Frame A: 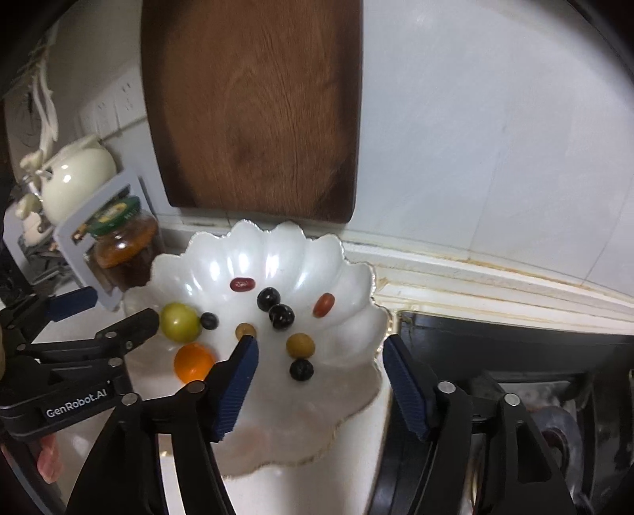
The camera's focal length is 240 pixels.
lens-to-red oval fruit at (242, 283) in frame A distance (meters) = 0.296
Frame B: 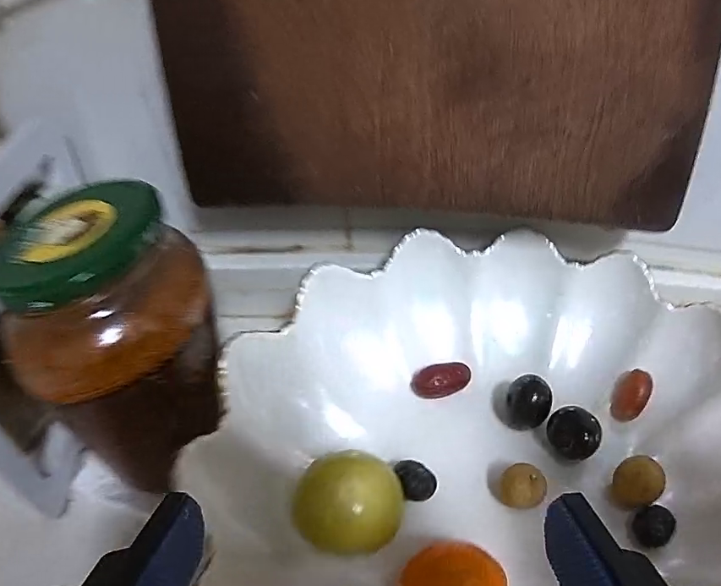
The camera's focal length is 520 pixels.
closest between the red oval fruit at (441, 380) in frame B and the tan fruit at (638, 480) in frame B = tan fruit
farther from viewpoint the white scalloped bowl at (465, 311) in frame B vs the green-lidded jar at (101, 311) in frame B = white scalloped bowl
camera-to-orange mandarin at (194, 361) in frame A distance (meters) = 0.197
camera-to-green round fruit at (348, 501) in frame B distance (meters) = 0.196
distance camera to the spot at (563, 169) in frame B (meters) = 0.238
